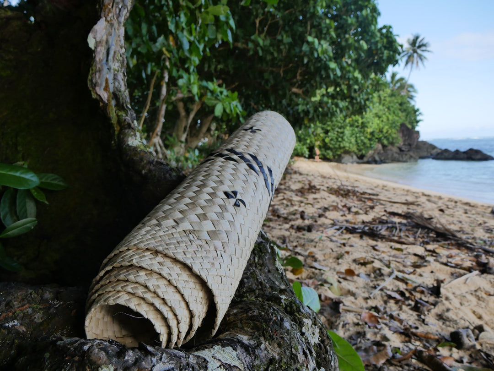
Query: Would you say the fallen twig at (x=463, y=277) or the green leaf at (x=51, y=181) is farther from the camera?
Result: The fallen twig
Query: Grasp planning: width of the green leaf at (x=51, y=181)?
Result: 3.3cm
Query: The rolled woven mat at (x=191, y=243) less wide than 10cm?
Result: No
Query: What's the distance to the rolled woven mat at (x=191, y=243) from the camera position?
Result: 62.7cm
